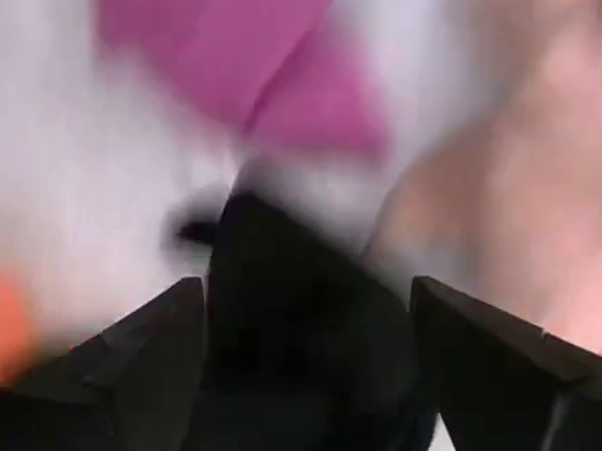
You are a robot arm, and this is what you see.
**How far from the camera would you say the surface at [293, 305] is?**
About 0.226 m

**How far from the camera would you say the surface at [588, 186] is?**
About 0.200 m

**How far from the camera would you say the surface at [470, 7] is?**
About 0.250 m

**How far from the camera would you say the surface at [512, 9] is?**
About 0.234 m

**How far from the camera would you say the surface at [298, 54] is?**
About 0.211 m

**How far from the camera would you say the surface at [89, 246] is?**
About 0.289 m

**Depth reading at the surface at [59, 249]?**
About 0.292 m

